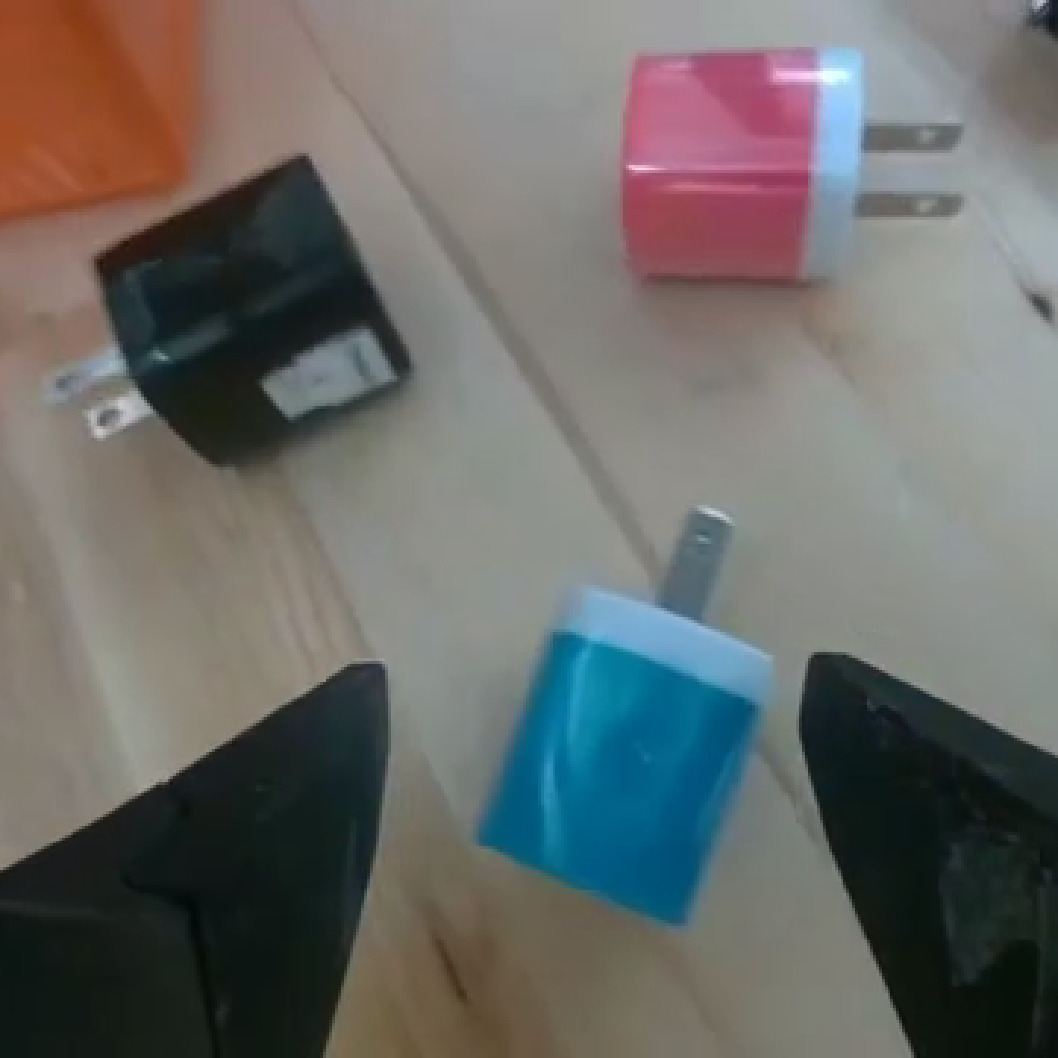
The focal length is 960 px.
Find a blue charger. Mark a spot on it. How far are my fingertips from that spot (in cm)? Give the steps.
Where the fingertips would meet: pixel (608, 705), depth ≈ 11.0 cm
Blue charger: pixel (624, 745), depth ≈ 11.2 cm
Ahead = object depth − fingertip depth = 11.2 − 11.0 = 0.2 cm
Right of the fingertips ≈ 0.2 cm
Down from the fingertips ≈ 0.5 cm
Distance = √(ahead² + right² + down²) = √(0.2² + 0.2² + 0.5²) = 0.6 cm
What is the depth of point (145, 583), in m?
0.162
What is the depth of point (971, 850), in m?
0.075
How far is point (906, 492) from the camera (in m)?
0.146
